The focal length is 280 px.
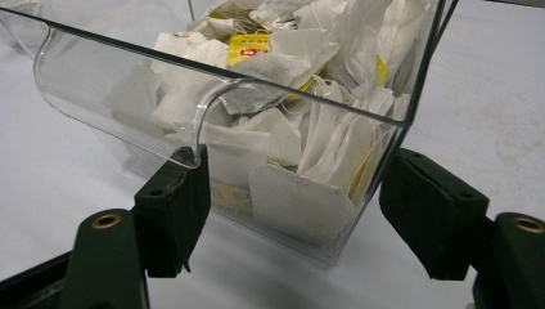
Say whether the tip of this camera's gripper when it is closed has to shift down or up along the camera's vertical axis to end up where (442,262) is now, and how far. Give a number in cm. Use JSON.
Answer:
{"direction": "down", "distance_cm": 2.1}

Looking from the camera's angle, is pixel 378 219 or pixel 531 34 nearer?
pixel 378 219

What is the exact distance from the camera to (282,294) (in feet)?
0.421

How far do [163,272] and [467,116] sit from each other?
0.735 feet

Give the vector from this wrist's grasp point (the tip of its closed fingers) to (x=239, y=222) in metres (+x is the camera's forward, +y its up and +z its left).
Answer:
(0.036, -0.029, 0.026)

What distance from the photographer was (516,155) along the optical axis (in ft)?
0.590

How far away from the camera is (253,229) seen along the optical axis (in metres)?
0.147

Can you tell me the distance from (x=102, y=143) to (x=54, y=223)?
0.059m

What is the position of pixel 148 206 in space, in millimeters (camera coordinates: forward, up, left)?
(67, -13, 30)

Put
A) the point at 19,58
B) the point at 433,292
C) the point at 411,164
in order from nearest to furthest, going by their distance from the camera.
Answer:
the point at 411,164, the point at 433,292, the point at 19,58

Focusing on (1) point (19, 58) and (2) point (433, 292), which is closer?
(2) point (433, 292)

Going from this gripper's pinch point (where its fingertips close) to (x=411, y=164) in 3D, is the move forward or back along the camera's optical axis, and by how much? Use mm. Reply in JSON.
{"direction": "back", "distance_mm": 28}

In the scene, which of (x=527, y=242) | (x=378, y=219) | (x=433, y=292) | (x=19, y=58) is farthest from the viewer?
(x=19, y=58)

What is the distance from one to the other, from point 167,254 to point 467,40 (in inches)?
13.19

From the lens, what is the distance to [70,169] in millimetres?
177

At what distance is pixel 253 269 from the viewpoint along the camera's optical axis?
13.6 cm

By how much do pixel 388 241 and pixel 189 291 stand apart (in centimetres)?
10.1

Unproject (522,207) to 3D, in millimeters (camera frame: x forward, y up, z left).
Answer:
(155, -30, -140)

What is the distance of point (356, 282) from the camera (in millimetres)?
131

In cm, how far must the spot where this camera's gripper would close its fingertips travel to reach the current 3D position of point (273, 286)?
5.9

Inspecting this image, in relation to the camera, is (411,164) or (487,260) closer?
(487,260)

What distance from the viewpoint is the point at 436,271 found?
73 millimetres

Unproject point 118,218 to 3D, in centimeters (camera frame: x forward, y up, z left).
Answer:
(6.6, -1.5, 3.6)

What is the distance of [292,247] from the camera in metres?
0.140

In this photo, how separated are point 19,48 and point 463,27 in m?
0.457

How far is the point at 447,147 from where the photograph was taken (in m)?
0.185

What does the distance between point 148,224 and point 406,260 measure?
12.4 cm
